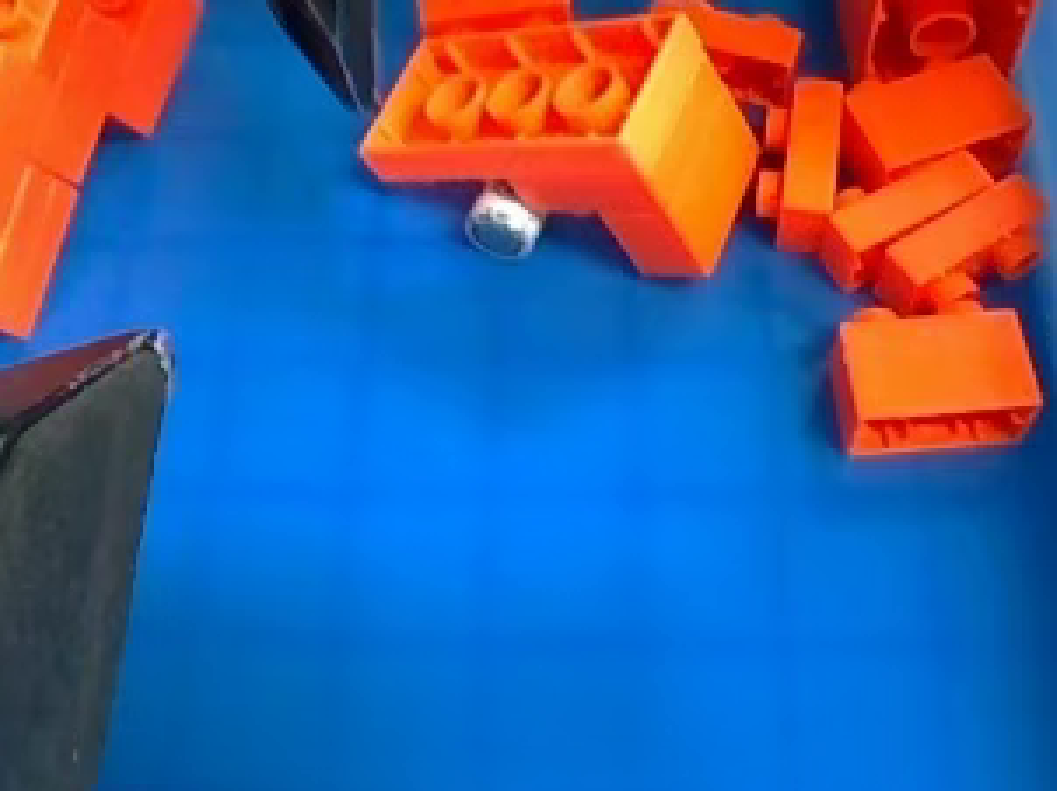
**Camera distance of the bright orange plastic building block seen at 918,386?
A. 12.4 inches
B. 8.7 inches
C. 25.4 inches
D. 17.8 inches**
B

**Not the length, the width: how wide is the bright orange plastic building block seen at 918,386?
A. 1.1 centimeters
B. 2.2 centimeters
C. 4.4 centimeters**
B

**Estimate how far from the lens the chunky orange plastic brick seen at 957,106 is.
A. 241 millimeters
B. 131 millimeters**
A

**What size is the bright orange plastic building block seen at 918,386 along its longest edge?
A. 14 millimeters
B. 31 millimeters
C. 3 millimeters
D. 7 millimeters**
B

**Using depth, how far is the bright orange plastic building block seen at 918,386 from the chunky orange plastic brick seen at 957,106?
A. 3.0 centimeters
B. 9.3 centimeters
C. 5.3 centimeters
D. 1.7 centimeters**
C

